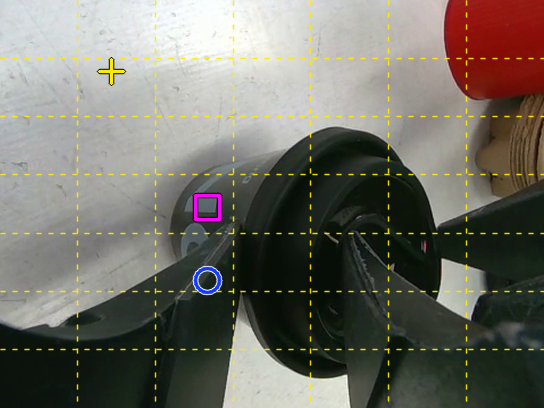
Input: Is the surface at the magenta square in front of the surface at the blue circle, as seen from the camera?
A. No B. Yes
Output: A
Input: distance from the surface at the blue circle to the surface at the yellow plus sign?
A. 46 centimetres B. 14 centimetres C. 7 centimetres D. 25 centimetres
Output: B
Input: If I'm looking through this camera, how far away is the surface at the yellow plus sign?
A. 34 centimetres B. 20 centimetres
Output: B
